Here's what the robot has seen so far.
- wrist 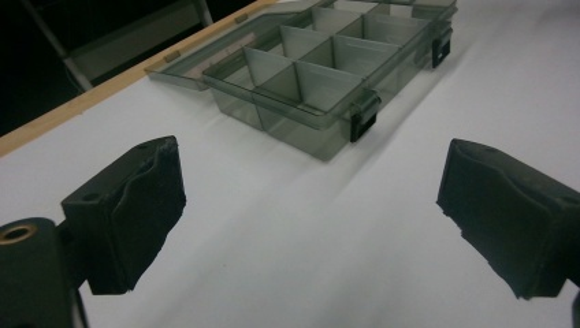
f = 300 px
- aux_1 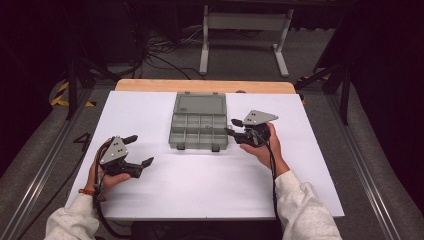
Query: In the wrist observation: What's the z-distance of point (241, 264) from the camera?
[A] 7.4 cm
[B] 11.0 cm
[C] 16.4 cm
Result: C
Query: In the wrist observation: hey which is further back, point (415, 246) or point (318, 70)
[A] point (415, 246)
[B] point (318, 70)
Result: B
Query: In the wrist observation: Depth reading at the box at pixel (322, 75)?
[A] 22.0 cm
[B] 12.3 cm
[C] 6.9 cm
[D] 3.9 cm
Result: A
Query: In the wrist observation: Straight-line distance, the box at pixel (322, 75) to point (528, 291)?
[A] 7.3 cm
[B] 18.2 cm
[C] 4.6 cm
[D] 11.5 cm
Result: B
